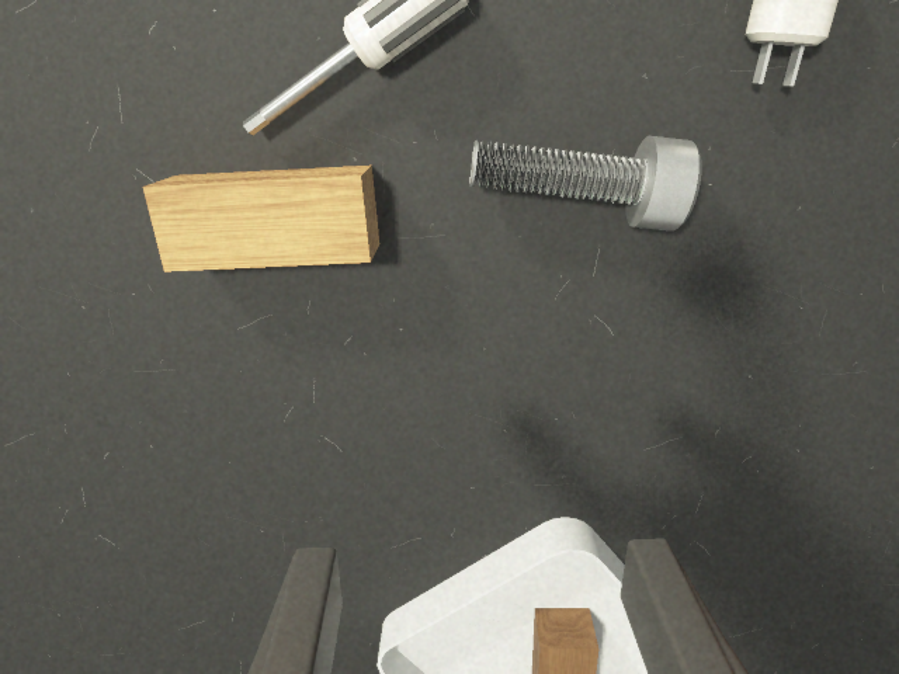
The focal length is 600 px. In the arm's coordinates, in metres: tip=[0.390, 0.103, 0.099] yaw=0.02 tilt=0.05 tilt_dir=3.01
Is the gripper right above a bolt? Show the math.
Bolt: at (634, 181)
Going straight down, the gripper lands at: (472, 303)
Offset right in the image ≈ 0.066 m
Offset up in the image ≈ 0.065 m
Image right, in the arm's axes = (cos(yaw), sin(yaw)) = (cos(0.02), sin(0.02)) = (1.000, 0.020)
Image up, in the arm's axes = (-sin(yaw), cos(yaw)) = (-0.020, 1.000)
Move = offset right × image right + offset up × image up = 0.066 × (1.000, 0.020) + 0.065 × (-0.020, 1.000) = (0.065, 0.066) m
New position = tip + move = (0.390, 0.103) + (0.065, 0.066) = (0.455, 0.169) m
Distance to move = √(0.065² + 0.066²) = 0.093 m
Lined up (within 0.02 m)? 0.093 ≥ 0.02, so no
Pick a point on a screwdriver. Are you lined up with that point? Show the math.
Screwdriver: at (368, 41)
Going straight down, the gripper lands at: (472, 303)
Offset right in the image ≈ -0.042 m
Offset up in the image ≈ 0.117 m
Image right, in the arm's axes = (cos(yaw), sin(yaw)) = (cos(0.02), sin(0.02)) = (1.000, 0.020)
Image up, in the arm's axes = (-sin(yaw), cos(yaw)) = (-0.020, 1.000)
Move = offset right × image right + offset up × image up = -0.042 × (1.000, 0.020) + 0.117 × (-0.020, 1.000) = (-0.044, 0.116) m
New position = tip + move = (0.390, 0.103) + (-0.044, 0.116) = (0.346, 0.219) m
Distance to move = √((-0.044)² + 0.116²) = 0.124 m
Lined up (within 0.02 m)? 0.124 ≥ 0.02, so no
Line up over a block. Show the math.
Block: at (264, 218)
Going straight down, the gripper lands at: (472, 303)
Offset right in the image ≈ -0.089 m
Offset up in the image ≈ 0.050 m
Image right, in the arm's axes = (cos(yaw), sin(yaw)) = (cos(0.02), sin(0.02)) = (1.000, 0.020)
Image up, in the arm's axes = (-sin(yaw), cos(yaw)) = (-0.020, 1.000)
Move = offset right × image right + offset up × image up = -0.089 × (1.000, 0.020) + 0.050 × (-0.020, 1.000) = (-0.090, 0.048) m
New position = tip + move = (0.390, 0.103) + (-0.090, 0.048) = (0.300, 0.151) m
Distance to move = √((-0.090)² + 0.048²) = 0.102 m
Lined up already (within 0.02 m)? 0.102 ≥ 0.02, so no
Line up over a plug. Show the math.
Plug: at (788, 28)
Going straight down, the gripper lands at: (472, 303)
Offset right in the image ≈ 0.119 m
Offset up in the image ≈ 0.121 m
Image right, in the arm's axes = (cos(yaw), sin(yaw)) = (cos(0.02), sin(0.02)) = (1.000, 0.020)
Image up, in the arm's axes = (-sin(yaw), cos(yaw)) = (-0.020, 1.000)
Move = offset right × image right + offset up × image up = 0.119 × (1.000, 0.020) + 0.121 × (-0.020, 1.000) = (0.117, 0.123) m
New position = tip + move = (0.390, 0.103) + (0.117, 0.123) = (0.507, 0.226) m
Distance to move = √(0.117² + 0.123²) = 0.170 m
Lined up already (within 0.02 m)? 0.170 ≥ 0.02, so no
